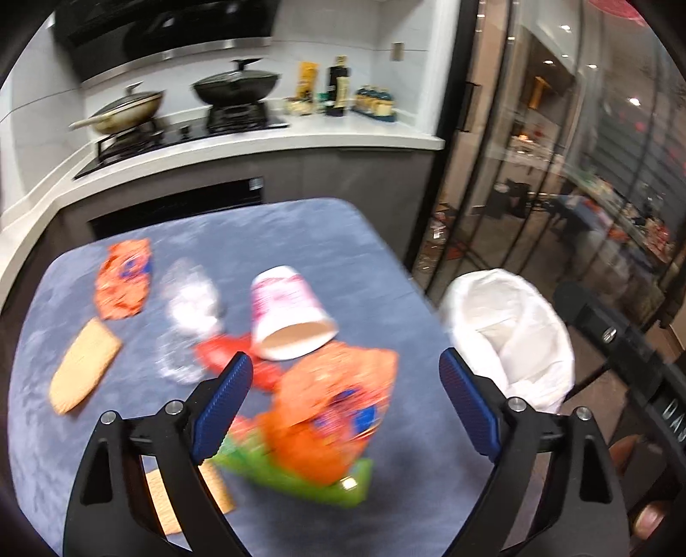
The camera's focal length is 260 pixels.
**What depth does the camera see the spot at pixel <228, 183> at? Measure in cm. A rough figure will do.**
roughly 67 centimetres

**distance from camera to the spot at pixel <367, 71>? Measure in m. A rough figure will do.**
roughly 1.04 metres

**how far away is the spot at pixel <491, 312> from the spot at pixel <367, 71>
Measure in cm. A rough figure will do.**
roughly 127 centimetres

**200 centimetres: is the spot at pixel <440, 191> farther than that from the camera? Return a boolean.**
false

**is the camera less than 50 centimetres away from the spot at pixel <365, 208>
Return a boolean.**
false

